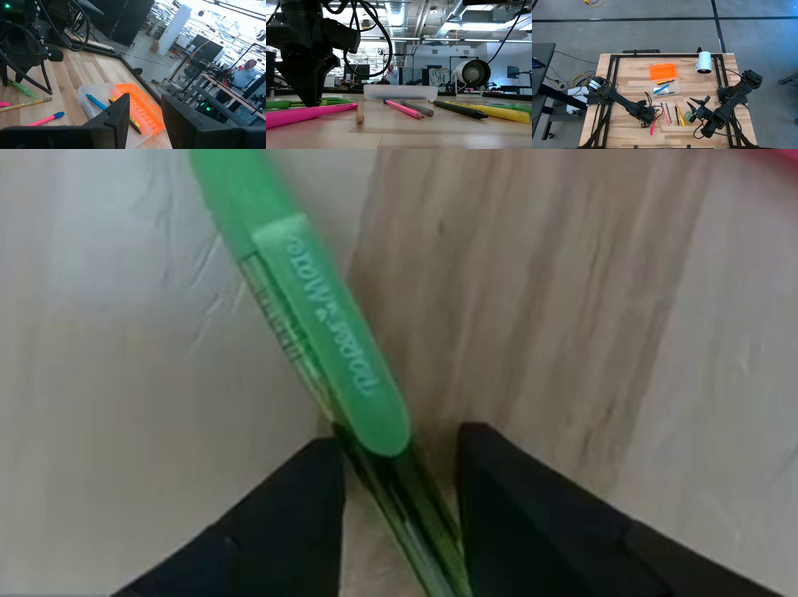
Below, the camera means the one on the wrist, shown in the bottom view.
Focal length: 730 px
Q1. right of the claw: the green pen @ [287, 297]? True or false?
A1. False.

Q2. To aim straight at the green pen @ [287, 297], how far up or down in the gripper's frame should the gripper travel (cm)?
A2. 3.3cm up.

